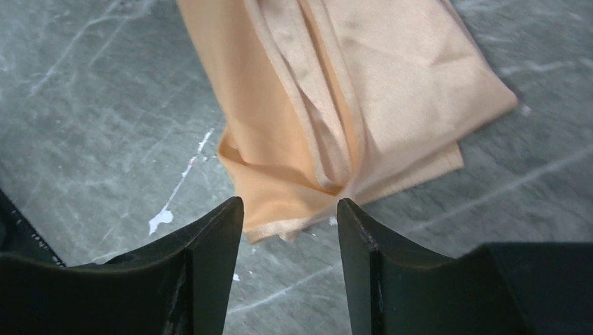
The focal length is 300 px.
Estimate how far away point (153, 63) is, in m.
0.25
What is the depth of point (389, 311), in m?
0.07
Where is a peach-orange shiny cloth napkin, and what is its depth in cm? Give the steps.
Position in the image: (354, 82)
Opposite edges: (226, 121), (481, 54)
Apparent size = sqrt((481 - 226)^2 + (121 - 54)^2) = 264 px
Real size: about 16.2 cm
Depth = focal length * real size / apparent size = 300 * 16.2 / 264 = 18.4 cm
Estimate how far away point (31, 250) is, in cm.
32.0
